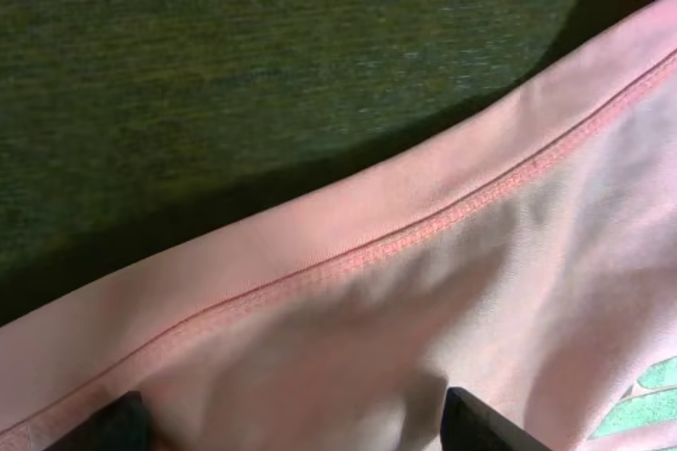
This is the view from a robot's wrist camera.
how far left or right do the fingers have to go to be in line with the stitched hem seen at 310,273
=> The left-right offset of the stitched hem seen at 310,273 with respect to the end effector is 0.004 m right.
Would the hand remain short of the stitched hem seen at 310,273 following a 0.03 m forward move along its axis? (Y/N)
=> N
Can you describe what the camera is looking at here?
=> A close-up of pale pink fabric with a stitched band along its edge, lying on a dark, greenish surface. Two dark gripper tips poke in at the bottom, and a bit of a mint-green pattern shows at the lower right.
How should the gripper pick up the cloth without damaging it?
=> Pinch a fold gently, without yanking.
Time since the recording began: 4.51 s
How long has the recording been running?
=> 4.51 seconds
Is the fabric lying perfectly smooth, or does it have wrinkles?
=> It has soft wrinkles.
